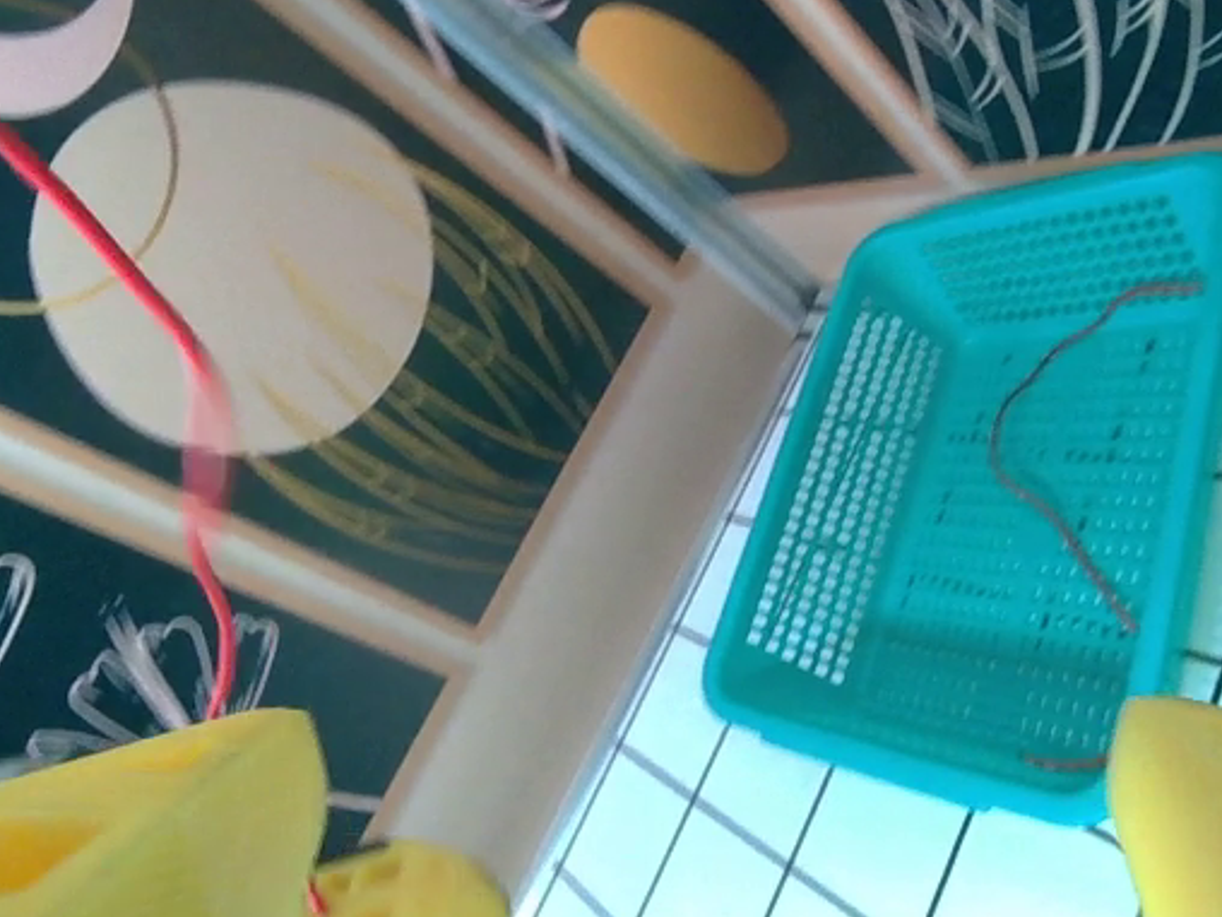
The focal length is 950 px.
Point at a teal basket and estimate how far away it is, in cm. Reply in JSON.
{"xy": [915, 634], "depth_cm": 59.9}
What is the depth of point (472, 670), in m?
0.77
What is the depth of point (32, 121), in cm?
56.4
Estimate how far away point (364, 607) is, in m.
0.71
